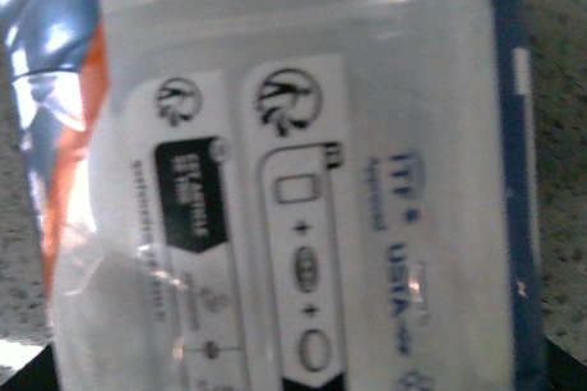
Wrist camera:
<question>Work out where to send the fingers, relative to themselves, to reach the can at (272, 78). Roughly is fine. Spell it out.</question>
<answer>Left by zero centimetres, then up by five centimetres, then back by two centimetres.</answer>
